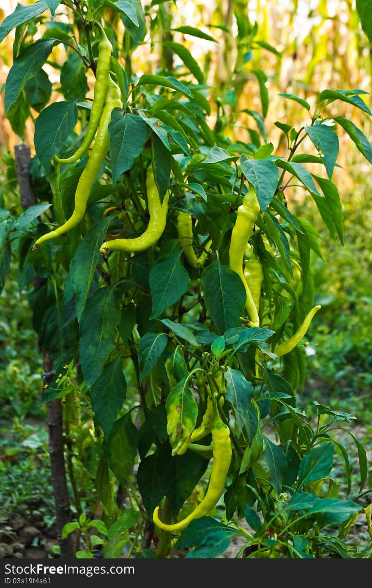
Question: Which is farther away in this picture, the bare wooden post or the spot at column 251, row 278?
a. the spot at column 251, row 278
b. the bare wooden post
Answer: b

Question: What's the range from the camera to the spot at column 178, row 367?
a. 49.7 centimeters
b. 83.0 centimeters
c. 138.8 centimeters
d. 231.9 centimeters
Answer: b

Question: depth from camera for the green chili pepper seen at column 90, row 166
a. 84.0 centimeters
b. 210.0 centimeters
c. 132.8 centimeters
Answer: a

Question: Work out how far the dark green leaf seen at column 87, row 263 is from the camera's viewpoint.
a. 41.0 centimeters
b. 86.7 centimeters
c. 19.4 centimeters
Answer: b

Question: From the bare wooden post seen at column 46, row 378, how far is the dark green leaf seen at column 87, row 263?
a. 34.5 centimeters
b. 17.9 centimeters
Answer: a

